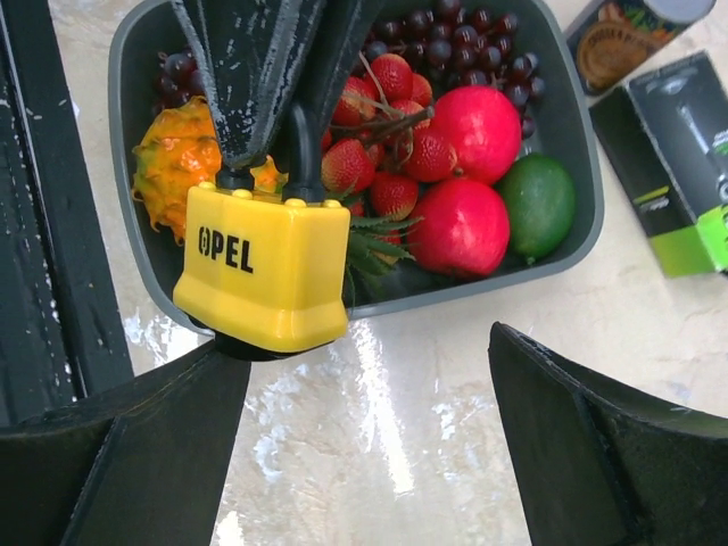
is the camera less than 60 centimeters away from the point at [493, 233]
Answer in JSON.
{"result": true}
Quick check: how far is the point at [255, 236] from the point at [489, 132], in centimetres? Round it. Answer in JSON.
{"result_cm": 27}
How far back from the lens is the point at [489, 132], in centimetres? Round it. Answer in JSON.
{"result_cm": 33}
Pick the farther one: the point at [369, 432] or the point at [255, 236]. Answer in JSON.
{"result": "point at [369, 432]"}
Which is nearest the camera out of the point at [453, 324] and the point at [356, 200]? Answer in JSON.
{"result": "point at [356, 200]"}
What's the depth of the point at [478, 309] in this frame, in centimetres? Round it. Answer in JSON.
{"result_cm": 39}
How far are the point at [369, 432] and the point at [453, 324] from each other, in centimetres? Round it. Answer in JSON.
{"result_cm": 11}
